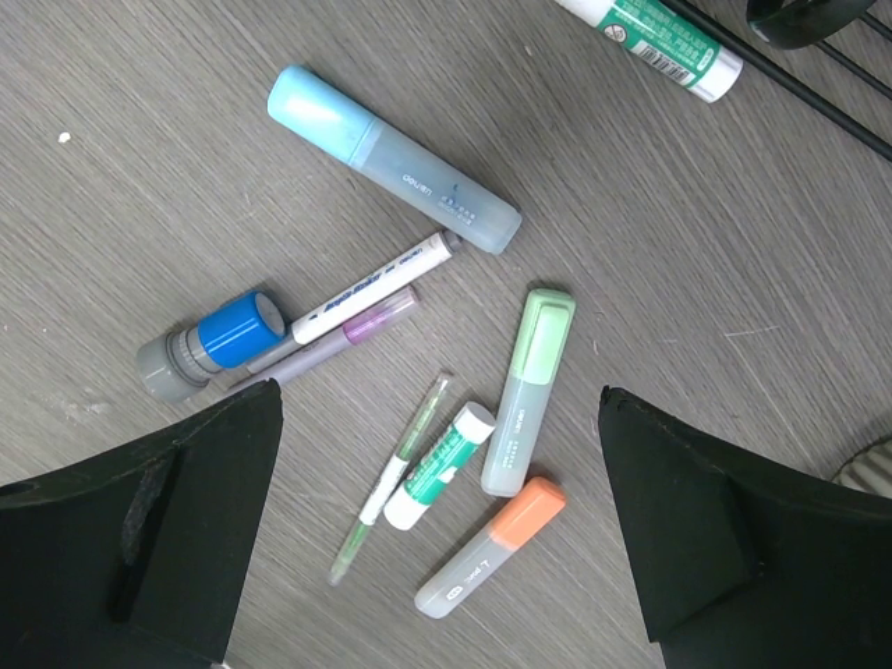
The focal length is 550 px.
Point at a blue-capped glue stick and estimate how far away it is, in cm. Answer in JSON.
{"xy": [177, 363], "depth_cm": 24.8}
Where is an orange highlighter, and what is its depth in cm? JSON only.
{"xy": [540, 501], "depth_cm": 29.7}
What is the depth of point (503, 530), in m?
0.30
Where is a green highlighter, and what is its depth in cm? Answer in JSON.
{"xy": [549, 310], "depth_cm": 25.7}
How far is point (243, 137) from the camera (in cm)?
24.0
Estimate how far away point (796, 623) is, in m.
0.07
